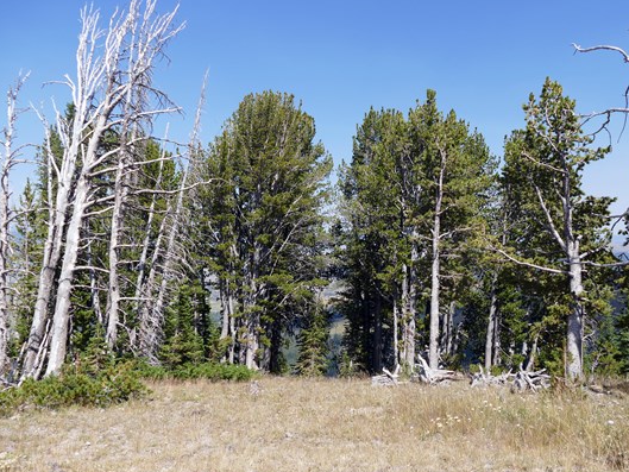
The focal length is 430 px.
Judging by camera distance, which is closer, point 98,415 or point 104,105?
point 98,415

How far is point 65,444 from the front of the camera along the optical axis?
25.8 feet

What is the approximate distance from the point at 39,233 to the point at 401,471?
69.7 ft

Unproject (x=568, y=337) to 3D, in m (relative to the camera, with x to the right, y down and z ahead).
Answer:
(9.94, 3.94, 16.08)

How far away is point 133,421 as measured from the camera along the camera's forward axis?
9.45 meters

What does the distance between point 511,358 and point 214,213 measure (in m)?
20.7

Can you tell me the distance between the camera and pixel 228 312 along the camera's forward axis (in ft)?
85.1

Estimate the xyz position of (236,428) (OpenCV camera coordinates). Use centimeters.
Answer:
(-158, 392, 885)

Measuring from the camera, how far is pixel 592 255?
16.2 metres

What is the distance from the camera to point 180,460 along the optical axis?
6.84 m

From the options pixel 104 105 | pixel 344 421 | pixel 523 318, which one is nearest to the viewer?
pixel 344 421

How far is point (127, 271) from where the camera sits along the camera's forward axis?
877 inches

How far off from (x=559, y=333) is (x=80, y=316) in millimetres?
25506

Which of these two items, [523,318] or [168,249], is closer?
[168,249]

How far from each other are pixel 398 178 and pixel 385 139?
2.64 metres

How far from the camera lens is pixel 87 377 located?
11.1 meters

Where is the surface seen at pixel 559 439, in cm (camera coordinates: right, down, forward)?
(394, 327, 667)

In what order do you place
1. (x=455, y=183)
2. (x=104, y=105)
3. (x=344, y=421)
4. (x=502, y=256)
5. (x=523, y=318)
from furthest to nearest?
1. (x=523, y=318)
2. (x=455, y=183)
3. (x=502, y=256)
4. (x=104, y=105)
5. (x=344, y=421)

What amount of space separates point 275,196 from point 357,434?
49.8 feet

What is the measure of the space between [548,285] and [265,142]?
1481 cm

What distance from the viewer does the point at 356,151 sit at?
30023 mm

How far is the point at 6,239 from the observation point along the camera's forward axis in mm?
14513

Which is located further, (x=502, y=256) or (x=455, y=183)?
(x=455, y=183)
